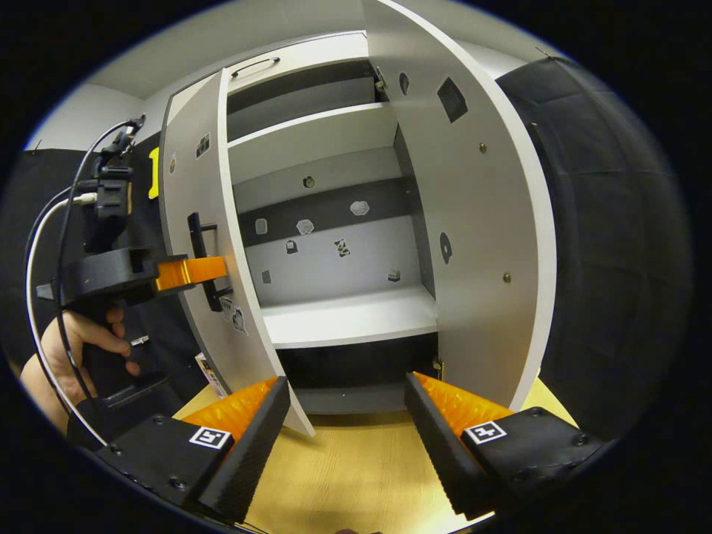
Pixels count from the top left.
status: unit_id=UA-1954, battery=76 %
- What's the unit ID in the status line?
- UA-1954
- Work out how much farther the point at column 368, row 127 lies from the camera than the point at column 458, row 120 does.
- It's 0.303 m deeper.
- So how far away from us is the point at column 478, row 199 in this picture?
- Maybe 0.157 m.
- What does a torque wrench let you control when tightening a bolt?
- The tightening torque applied
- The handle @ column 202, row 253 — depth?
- Around 0.206 m.
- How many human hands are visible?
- One hand
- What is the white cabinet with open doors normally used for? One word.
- Storage
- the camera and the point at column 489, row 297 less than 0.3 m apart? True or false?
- True.
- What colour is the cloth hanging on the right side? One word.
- Black
